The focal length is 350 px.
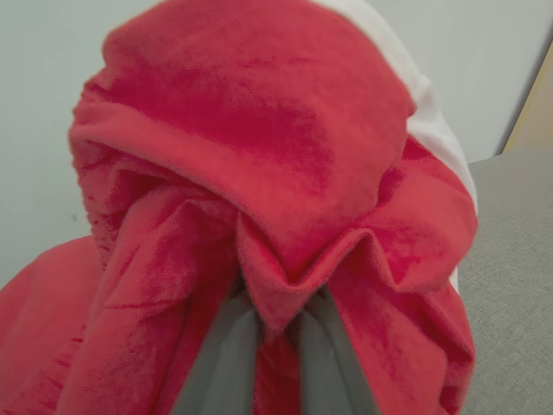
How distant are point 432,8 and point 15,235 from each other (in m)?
0.723

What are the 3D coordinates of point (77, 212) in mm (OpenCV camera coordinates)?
(-252, 6, 442)

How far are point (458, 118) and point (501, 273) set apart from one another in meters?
0.656

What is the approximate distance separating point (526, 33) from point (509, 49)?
0.055 m

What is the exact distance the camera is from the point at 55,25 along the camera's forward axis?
0.344m

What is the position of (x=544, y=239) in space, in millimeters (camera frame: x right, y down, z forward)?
(221, 27, 278)

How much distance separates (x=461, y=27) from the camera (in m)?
0.669

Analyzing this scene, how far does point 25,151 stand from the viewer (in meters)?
0.381

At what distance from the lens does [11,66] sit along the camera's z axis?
339 mm

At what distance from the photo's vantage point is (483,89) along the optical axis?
2.617 ft

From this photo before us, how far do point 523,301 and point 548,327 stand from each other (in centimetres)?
2.2

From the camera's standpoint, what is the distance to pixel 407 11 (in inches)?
22.77

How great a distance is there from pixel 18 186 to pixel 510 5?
0.930 m

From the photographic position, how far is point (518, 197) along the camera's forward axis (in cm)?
35.2

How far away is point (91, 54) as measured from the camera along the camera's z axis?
37.2 centimetres

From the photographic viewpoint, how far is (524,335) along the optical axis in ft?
0.620

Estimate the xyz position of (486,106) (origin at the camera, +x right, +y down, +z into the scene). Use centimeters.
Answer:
(50.5, -24.3, 82.8)

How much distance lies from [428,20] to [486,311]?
0.584 metres
